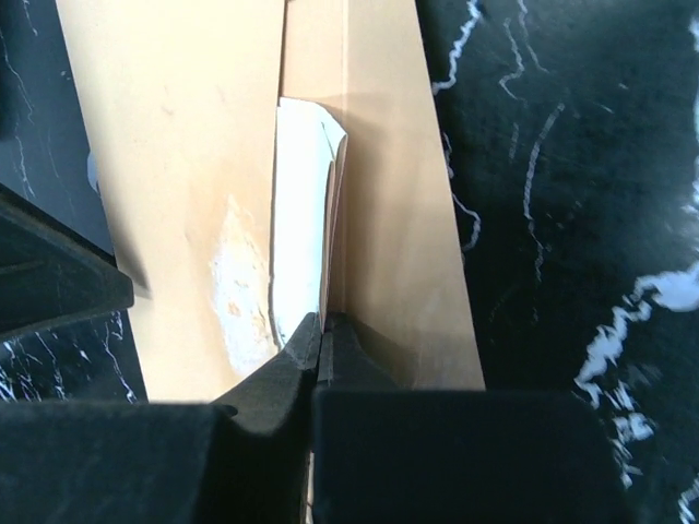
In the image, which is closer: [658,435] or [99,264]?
[658,435]

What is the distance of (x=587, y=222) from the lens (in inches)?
4.18

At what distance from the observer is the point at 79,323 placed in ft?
0.82

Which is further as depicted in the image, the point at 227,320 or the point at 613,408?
the point at 227,320

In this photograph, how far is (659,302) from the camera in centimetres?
10.5

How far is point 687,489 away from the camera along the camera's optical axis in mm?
118

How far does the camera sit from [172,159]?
0.531ft

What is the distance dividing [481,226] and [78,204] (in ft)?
0.58

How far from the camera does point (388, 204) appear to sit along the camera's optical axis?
12.7 centimetres

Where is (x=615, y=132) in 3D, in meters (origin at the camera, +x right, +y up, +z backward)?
(0.055, 0.027, -0.097)

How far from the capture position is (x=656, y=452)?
0.388 ft

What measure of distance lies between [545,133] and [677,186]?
0.03 metres

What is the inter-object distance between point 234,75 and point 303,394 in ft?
0.32

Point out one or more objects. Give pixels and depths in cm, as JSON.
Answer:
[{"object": "envelope", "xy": [169, 142], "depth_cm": 15.9}]

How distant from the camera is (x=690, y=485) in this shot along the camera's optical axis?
11.7 cm

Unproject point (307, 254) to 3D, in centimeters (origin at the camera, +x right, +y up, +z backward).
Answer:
(-1.3, 0.2, -14.2)

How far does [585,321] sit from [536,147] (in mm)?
44

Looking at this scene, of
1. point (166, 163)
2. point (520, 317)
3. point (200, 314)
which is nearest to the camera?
point (520, 317)
